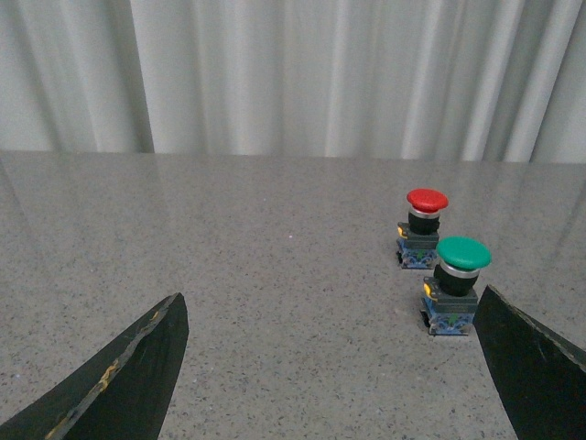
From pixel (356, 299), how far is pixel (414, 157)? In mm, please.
approx. 431 millimeters
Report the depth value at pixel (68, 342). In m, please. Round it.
approx. 0.29 meters
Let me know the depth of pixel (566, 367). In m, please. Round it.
approx. 0.07 meters
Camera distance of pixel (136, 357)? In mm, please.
approx. 73 millimeters
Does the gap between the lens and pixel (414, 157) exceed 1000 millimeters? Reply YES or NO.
NO
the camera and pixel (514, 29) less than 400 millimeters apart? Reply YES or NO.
NO
